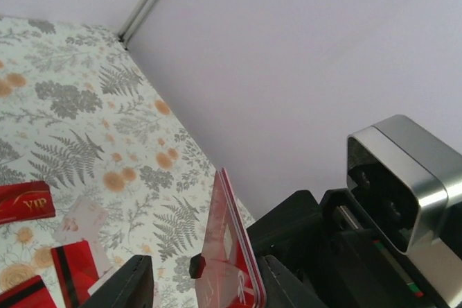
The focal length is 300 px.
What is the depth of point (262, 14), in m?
0.669
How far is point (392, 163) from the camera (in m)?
0.115
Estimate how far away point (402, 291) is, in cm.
13.1
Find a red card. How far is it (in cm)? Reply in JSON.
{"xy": [17, 202], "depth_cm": 40.2}
